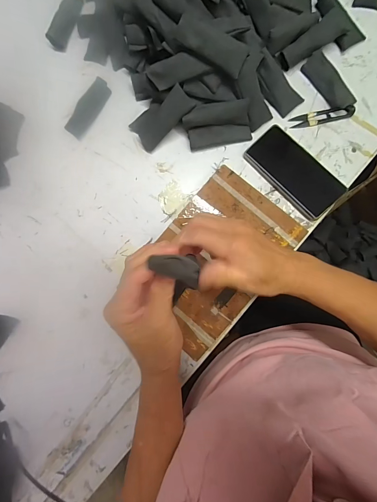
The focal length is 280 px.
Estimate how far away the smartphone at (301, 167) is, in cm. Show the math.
Opposite edges: (258, 138), (331, 206)
Physical span across the line of sight ≈ 15.9 cm
Span in pixels = sqrt((331 - 258)^2 + (206 - 138)^2) = 100 px
Depth = focal length * physical span / span in pixels = 280 * 15.9 / 100 = 44.5 cm
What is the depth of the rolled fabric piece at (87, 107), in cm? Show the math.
Opposite edges: (106, 82), (70, 134)
Physical span across the line of sight ≈ 11.1 cm
Span in pixels = sqrt((106 - 70)^2 + (134 - 82)^2) = 63 px
Depth = focal length * physical span / span in pixels = 280 * 11.1 / 63 = 49.3 cm
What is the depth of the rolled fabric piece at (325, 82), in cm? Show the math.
Opposite edges: (312, 54), (352, 106)
Physical span across the line of sight ≈ 10.6 cm
Span in pixels = sqrt((352 - 312)^2 + (106 - 54)^2) = 66 px
Depth = focal length * physical span / span in pixels = 280 * 10.6 / 66 = 45.0 cm
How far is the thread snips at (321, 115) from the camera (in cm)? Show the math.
Opposite edges: (288, 122), (355, 108)
Physical span across the line of sight ≈ 11.1 cm
Span in pixels = sqrt((355 - 288)^2 + (122 - 108)^2) = 68 px
Depth = focal length * physical span / span in pixels = 280 * 11.1 / 68 = 45.7 cm
